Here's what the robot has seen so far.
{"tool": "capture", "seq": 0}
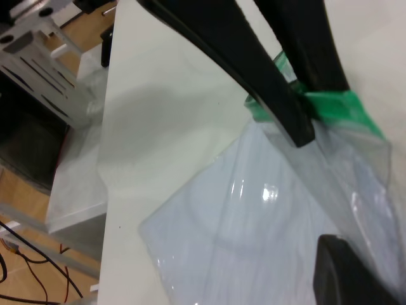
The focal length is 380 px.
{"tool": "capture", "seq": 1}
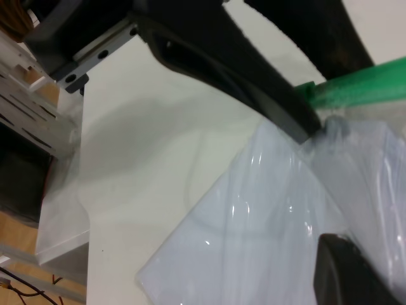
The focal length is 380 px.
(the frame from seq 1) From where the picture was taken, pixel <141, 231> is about 39.2 cm away.
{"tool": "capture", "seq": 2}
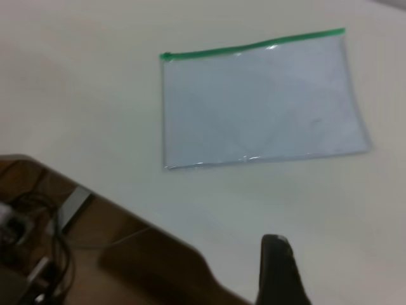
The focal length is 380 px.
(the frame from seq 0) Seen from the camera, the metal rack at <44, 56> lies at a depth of 90.2 cm.
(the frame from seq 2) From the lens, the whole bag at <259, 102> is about 60.4 cm away.
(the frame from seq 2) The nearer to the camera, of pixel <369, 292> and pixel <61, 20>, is pixel <369, 292>.
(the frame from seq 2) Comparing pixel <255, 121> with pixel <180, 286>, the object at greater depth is pixel <180, 286>.
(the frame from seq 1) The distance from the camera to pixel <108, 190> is 45.2 cm.
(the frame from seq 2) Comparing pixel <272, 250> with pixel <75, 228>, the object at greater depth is pixel <75, 228>.
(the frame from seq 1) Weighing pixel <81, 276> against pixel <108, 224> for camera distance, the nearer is pixel <108, 224>.
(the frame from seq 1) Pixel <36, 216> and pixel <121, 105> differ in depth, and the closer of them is pixel <121, 105>.
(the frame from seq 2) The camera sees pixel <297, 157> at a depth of 55.5 cm.
